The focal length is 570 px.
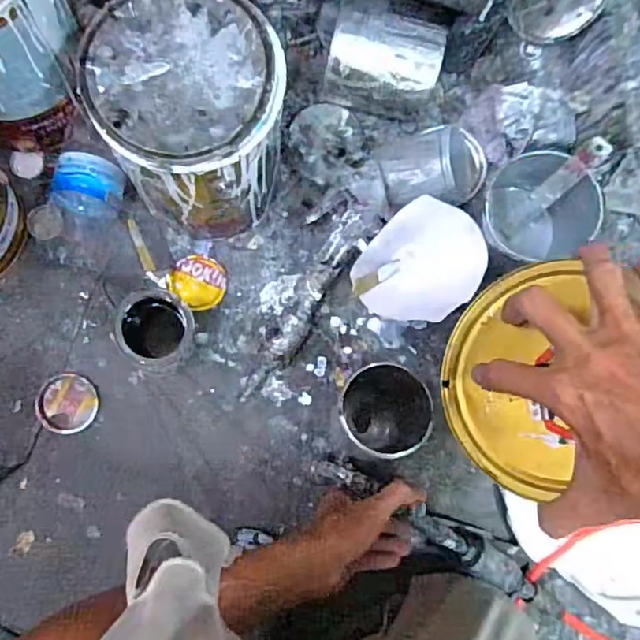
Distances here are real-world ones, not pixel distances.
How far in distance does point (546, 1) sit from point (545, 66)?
5.9 cm

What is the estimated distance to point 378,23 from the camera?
601 millimetres

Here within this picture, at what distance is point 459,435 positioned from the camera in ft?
1.417

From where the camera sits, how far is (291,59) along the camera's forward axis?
26.41 inches

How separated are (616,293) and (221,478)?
42.1 centimetres

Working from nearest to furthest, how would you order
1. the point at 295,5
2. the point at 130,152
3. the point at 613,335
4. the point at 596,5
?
the point at 613,335, the point at 130,152, the point at 596,5, the point at 295,5

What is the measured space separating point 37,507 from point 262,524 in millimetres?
245

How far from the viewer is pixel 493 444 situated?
0.415 m

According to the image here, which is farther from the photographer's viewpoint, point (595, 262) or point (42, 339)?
point (42, 339)

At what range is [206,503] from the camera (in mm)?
596

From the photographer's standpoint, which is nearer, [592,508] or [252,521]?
[592,508]

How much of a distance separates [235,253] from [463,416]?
1.085 ft

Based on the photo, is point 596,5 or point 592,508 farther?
point 596,5

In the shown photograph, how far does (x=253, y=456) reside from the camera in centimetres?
61.5

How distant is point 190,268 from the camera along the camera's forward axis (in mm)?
635

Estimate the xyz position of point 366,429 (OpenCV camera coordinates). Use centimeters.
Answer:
(4.4, 10.9, 56.9)

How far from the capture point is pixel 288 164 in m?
0.661

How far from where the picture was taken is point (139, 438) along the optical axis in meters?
0.603

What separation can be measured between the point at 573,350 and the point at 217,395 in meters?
0.382

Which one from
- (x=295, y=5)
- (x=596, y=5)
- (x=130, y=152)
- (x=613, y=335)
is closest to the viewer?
(x=613, y=335)

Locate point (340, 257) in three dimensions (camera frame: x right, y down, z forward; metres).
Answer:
(0.018, -0.064, 0.589)

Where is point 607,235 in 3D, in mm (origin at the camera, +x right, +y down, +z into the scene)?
(332, -98, 700)

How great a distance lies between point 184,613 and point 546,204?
50.1 centimetres
